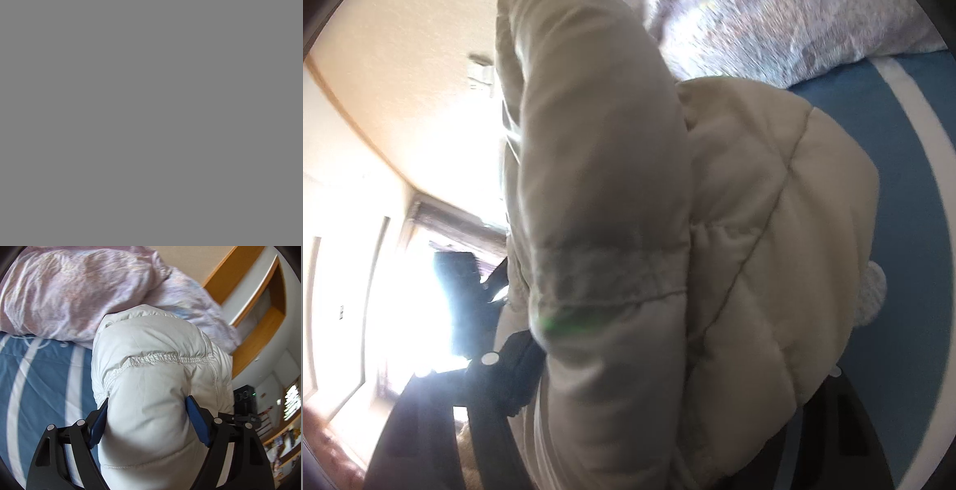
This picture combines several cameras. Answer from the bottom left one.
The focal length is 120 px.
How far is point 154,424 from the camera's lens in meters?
0.10

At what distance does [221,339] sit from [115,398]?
517 millimetres

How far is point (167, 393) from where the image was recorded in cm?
11.3

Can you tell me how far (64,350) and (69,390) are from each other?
113 mm

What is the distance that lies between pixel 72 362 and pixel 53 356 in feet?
0.17

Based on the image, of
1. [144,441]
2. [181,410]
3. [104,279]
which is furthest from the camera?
[104,279]

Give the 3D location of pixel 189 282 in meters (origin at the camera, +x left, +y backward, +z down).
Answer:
(-0.130, -0.290, -0.279)

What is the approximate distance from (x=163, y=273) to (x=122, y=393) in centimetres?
35.8

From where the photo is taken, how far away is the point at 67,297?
0.17 metres

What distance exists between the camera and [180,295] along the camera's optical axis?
300mm

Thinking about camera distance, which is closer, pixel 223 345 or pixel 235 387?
pixel 223 345

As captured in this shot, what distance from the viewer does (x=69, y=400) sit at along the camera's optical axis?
0.17 m

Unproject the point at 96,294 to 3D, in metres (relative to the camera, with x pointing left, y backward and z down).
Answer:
(0.121, -0.204, -0.166)

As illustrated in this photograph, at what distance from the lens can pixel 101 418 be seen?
0.295 feet

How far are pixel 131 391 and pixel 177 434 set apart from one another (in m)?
0.06

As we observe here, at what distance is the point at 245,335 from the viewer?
114.8 centimetres

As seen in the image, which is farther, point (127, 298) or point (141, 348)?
point (127, 298)

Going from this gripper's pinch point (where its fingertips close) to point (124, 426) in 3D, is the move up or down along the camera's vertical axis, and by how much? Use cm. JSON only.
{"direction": "down", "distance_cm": 1.8}

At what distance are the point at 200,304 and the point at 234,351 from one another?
143.7 centimetres

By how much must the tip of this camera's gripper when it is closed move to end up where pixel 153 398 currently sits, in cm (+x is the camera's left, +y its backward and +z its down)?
(-0.3, 2.4, -0.5)

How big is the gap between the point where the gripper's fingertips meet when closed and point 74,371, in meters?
0.19

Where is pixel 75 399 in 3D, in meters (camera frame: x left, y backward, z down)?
(0.143, -0.182, 0.060)

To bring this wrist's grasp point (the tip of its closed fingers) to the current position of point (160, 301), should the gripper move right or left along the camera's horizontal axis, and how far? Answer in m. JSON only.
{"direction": "right", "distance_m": 0.032}

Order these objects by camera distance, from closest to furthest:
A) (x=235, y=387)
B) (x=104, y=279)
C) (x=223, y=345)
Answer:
(x=104, y=279) < (x=223, y=345) < (x=235, y=387)

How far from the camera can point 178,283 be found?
11.22 inches

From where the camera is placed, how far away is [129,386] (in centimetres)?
11.2

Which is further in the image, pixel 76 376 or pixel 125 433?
pixel 76 376
